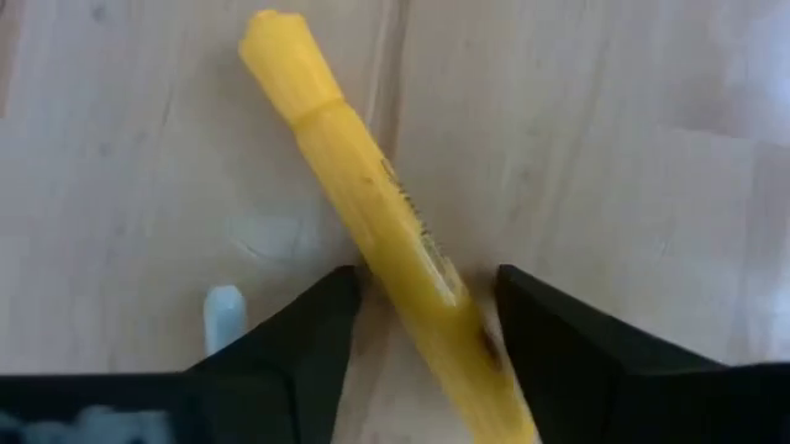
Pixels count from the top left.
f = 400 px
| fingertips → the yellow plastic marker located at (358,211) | 3.6cm |
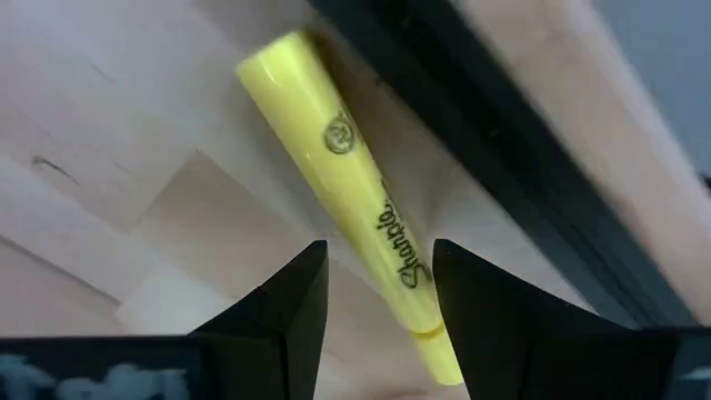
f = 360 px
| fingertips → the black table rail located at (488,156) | 4.2cm |
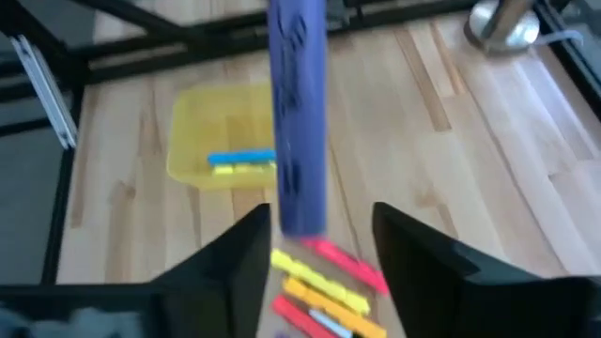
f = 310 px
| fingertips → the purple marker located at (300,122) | 3.7cm |
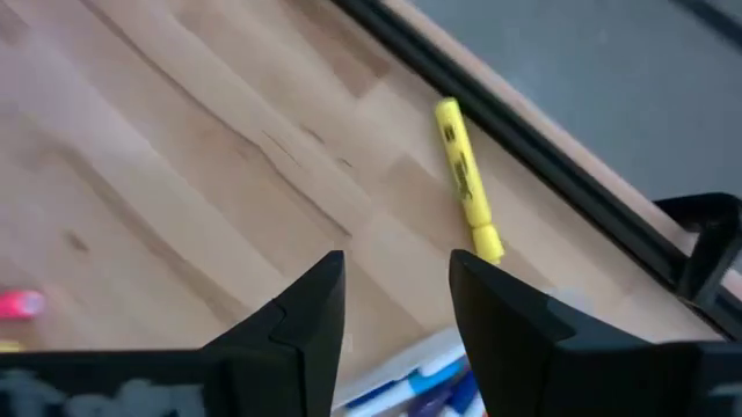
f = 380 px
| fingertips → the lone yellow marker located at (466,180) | 18.0cm |
